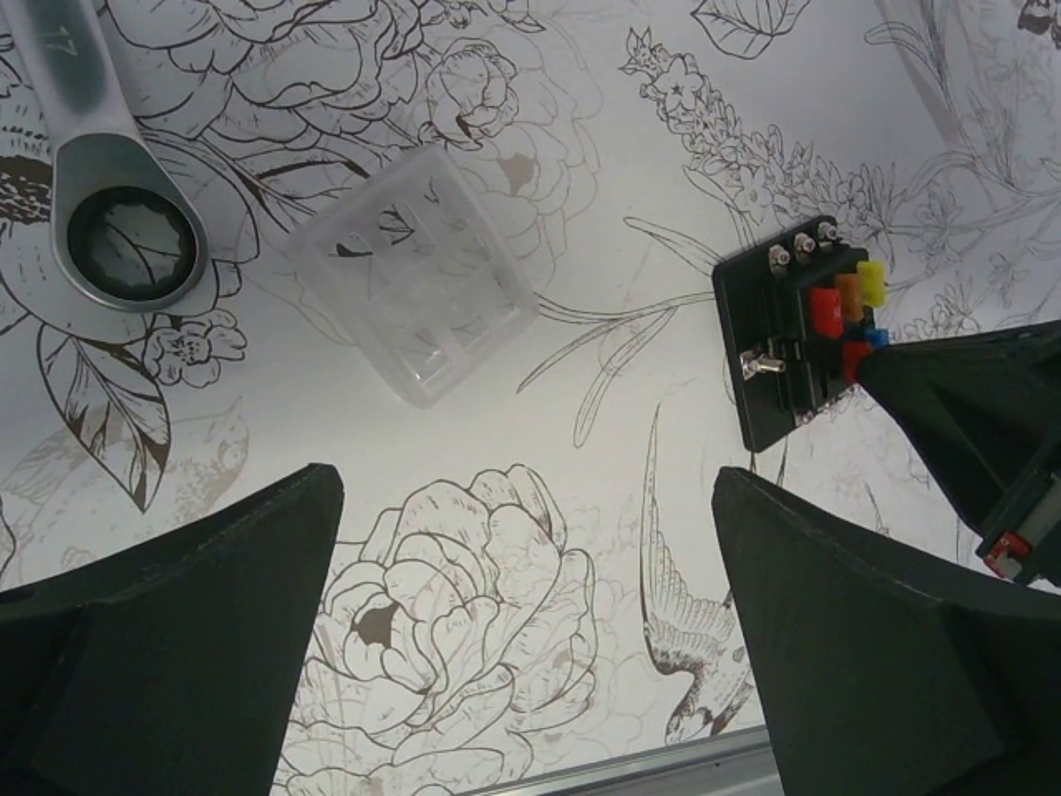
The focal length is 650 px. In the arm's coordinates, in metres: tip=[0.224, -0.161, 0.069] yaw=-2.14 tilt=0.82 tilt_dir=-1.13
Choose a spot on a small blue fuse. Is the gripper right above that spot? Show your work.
Small blue fuse: pixel (879, 339)
Where the gripper would land: (408, 420)
Error right in the image ≈ 0.194 m
Error up in the image ≈ 0.017 m
Image right, in the arm's axes = (cos(yaw), sin(yaw)) = (cos(-2.14), sin(-2.14)) = (-0.539, -0.842)
Image up, in the arm's axes = (-sin(yaw), cos(yaw)) = (0.842, -0.539)
Move = error right * image right + error up * image up = 0.194 * (-0.539, -0.842) + 0.017 * (0.842, -0.539) = (-0.090, -0.173) m
Target = tip + move = (0.224, -0.161) + (-0.090, -0.173) = (0.134, -0.334) m
Length of the move = sqrt((-0.090)^2 + (-0.173)^2) = 0.195 m
Lined up (within 0.02 m)? 0.195 >= 0.02, so no
